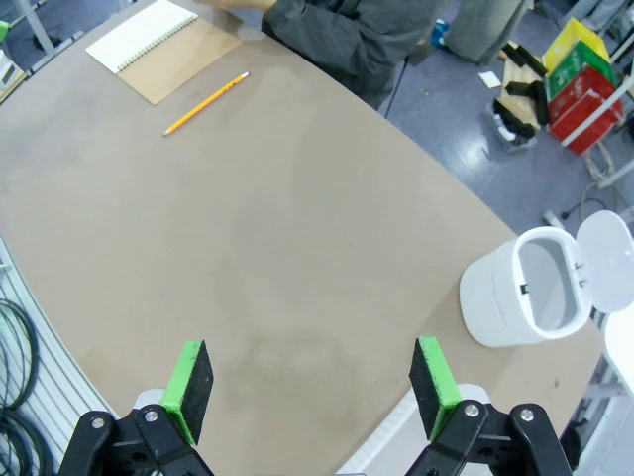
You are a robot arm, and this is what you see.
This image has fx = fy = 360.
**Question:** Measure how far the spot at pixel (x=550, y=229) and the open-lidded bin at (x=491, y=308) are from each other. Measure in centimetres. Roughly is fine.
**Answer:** 12 cm

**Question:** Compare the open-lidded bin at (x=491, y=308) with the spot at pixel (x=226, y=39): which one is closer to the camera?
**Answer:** The open-lidded bin at (x=491, y=308)

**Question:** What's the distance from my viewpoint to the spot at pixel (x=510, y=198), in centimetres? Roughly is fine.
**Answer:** 160 cm

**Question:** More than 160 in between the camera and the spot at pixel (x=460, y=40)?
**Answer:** Nope

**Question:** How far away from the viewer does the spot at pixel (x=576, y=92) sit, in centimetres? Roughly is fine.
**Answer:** 152 cm

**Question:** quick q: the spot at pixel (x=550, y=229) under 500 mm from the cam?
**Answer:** Yep

